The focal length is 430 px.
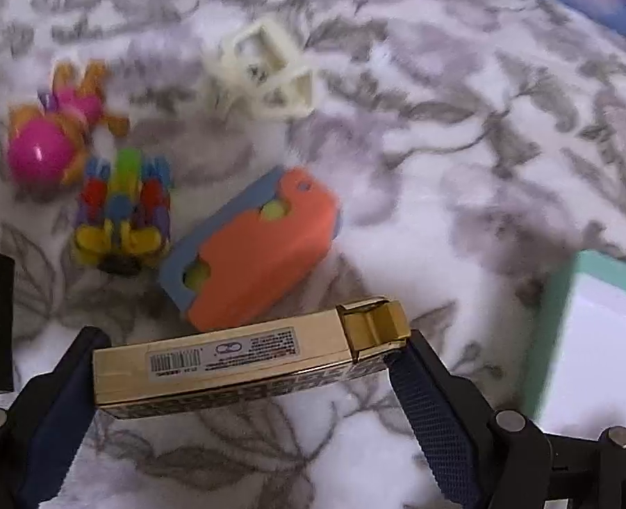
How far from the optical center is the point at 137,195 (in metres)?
0.142

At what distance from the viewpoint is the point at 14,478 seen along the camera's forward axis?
0.176 ft

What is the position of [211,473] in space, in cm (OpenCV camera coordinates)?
(-3.3, 7.8, 13.3)

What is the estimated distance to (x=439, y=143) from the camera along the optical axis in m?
0.198

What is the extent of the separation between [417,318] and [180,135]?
0.453ft

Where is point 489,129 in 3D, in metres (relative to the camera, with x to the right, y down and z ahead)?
(0.094, -0.062, 0.204)

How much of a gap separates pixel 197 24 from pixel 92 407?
209 mm

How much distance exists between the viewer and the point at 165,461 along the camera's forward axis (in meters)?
0.133

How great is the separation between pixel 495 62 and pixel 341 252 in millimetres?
149

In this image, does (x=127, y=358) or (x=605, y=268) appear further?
(x=605, y=268)

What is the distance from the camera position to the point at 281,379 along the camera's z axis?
0.099 m

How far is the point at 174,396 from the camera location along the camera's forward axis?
92 mm

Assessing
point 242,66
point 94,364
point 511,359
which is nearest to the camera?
point 94,364

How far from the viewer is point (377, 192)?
0.606 feet

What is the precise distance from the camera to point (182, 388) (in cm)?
9.3

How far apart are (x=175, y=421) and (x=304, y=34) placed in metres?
0.208

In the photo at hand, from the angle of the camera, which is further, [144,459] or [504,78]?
[504,78]

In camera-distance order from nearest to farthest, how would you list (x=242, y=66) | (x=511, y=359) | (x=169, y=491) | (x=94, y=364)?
(x=94, y=364) → (x=169, y=491) → (x=511, y=359) → (x=242, y=66)

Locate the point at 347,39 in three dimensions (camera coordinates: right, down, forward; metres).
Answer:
(0.023, -0.120, 0.221)

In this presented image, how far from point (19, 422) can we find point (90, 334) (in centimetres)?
3.6

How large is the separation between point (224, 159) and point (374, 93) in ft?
0.283

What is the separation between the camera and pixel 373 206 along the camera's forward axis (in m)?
0.182

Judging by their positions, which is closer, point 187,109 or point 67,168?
point 67,168
